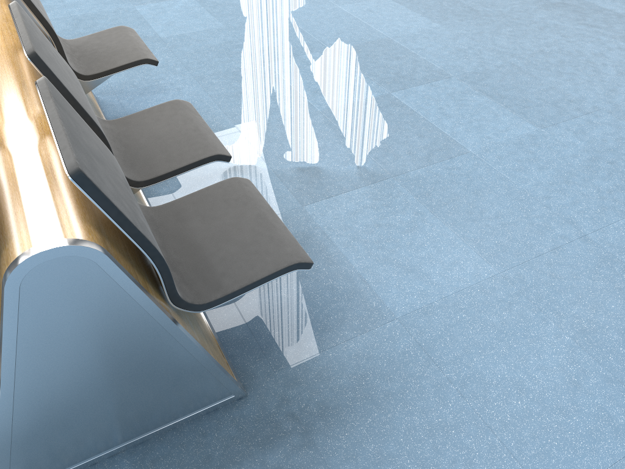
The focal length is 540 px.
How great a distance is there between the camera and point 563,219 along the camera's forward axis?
2399 mm

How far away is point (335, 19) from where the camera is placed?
4218 mm

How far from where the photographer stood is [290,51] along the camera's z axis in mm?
2311

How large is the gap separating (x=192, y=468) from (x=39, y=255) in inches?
31.8

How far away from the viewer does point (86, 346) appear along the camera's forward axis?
4.18 ft

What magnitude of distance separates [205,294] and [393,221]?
1.09 m

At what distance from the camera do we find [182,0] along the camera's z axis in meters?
4.51

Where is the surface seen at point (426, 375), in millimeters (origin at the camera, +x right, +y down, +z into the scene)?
(375, 463, 1782)

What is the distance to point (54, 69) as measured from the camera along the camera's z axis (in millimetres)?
1632

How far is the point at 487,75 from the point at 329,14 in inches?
57.3

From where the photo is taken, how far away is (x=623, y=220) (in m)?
2.40

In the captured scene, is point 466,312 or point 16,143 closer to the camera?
point 16,143

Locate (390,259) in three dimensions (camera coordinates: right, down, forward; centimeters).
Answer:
(32, 10, 219)

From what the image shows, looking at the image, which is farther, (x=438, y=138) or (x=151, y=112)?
(x=438, y=138)

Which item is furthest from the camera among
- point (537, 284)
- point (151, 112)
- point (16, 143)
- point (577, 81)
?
point (577, 81)

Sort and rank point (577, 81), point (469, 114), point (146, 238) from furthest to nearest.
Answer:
point (577, 81), point (469, 114), point (146, 238)

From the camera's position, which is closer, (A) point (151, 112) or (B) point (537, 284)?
(B) point (537, 284)

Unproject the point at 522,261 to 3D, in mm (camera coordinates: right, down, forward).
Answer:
(852, 110, 2193)

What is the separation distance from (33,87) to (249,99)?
3.30 ft

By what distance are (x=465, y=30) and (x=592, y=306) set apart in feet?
8.99

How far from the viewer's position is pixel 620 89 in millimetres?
3363

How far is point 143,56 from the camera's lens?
2.67 metres

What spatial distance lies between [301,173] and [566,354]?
140 cm
